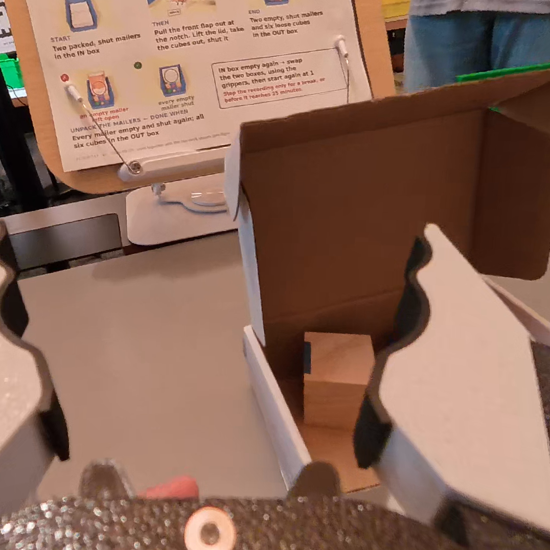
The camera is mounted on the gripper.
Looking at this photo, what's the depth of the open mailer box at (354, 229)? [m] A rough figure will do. 0.24m
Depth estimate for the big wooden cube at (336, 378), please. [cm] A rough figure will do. 23cm
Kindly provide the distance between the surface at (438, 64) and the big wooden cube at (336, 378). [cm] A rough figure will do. 85cm
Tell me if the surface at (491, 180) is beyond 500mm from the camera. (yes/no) No
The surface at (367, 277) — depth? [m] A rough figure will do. 0.26m
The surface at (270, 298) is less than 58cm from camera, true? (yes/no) Yes
